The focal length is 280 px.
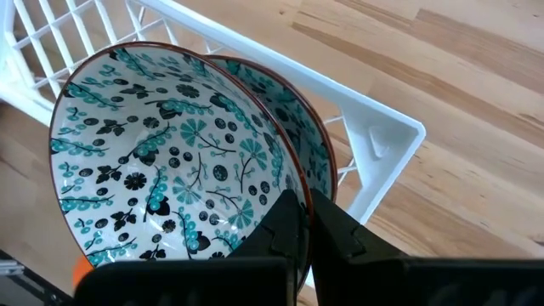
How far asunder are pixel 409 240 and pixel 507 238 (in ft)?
0.328

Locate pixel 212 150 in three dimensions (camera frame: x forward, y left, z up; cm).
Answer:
(14.8, 3.4, 0.2)

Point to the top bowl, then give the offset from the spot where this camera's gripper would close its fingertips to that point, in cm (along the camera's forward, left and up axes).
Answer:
(171, 171), offset (4.7, 7.0, 0.9)

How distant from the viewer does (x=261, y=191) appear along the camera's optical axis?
5.39 inches

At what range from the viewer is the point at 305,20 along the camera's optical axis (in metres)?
0.311

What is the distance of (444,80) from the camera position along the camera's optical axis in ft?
0.942

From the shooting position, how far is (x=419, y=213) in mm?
322

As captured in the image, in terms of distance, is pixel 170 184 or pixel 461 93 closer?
pixel 170 184

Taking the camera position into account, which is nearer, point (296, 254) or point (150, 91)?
point (296, 254)

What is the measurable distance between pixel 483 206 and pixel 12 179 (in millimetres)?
732

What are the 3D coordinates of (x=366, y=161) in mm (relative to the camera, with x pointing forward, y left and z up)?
(184, -61, -5)

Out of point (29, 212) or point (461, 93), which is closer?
point (461, 93)

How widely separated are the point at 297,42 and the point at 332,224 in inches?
11.24

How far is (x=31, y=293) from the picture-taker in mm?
543

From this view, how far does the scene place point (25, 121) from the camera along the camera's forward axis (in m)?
0.455

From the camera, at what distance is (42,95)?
0.800 ft

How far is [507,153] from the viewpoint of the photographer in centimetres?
28.6

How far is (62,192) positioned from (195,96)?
80mm
